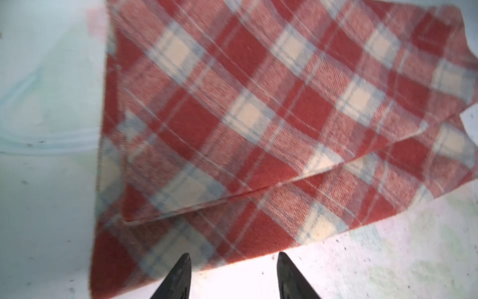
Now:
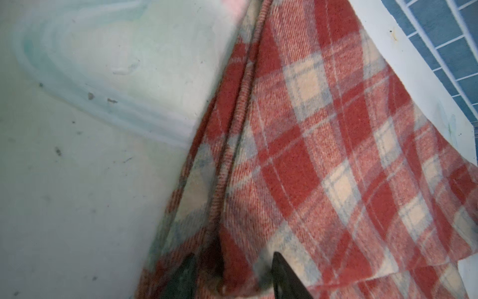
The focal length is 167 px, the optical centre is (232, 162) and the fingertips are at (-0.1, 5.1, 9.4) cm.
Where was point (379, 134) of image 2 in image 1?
[277, 48]
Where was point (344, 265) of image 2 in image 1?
[252, 174]
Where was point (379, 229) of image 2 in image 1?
[308, 132]
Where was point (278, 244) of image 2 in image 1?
[180, 179]
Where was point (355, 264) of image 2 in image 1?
[266, 170]
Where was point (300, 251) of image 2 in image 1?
[203, 177]
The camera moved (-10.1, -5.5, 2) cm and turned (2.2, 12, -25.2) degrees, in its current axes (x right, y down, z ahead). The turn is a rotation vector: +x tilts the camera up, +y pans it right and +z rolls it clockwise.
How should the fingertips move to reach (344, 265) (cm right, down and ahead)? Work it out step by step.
Match in image 1: (252, 174)
Lens distortion: small
With the camera's turn undone = (252, 174) rotated by (-2.2, -12, 25.2) degrees = (210, 180)
Shift in x = 210 - 344 = -134 px
Pixels from centre = 210 - 232 = -22 px
Depth = (focal length * move right - pixels from centre * move ahead) / shift = (167 * (-10.1) - (-22) * 2) / (-134) = (-1686.7 - (-44)) / (-134) = -1642.7 / (-134) = 12.3 cm
Right of the camera: about 8.3 cm
Down from the camera: about 7.0 cm
Offset = (right, down, depth) - fingertips = (8.3, 7.0, 12.3) - (-0.1, 5.1, 9.4) = (8.4, 1.9, 2.9) cm
Would closing now pinch that exact spot? no
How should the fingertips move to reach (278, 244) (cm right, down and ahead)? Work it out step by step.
Match in image 1: (180, 179)
Lens distortion: small
With the camera's turn undone = (180, 179) rotated by (-2.2, -12, 25.2) degrees = (135, 153)
Shift in x = 135 - 278 = -143 px
Pixels from centre = 135 - 232 = -97 px
Depth = (focal length * move right - pixels from centre * move ahead) / shift = (167 * (-10.1) - (-97) * 2) / (-143) = (-1686.7 - (-194)) / (-143) = -1492.7 / (-143) = 10.4 cm
Right of the camera: about 2.9 cm
Down from the camera: about 4.8 cm
Offset = (right, down, depth) - fingertips = (2.9, 4.8, 10.4) - (-0.1, 5.1, 9.4) = (3.0, -0.3, 1.0) cm
Would closing now pinch that exact spot? maybe
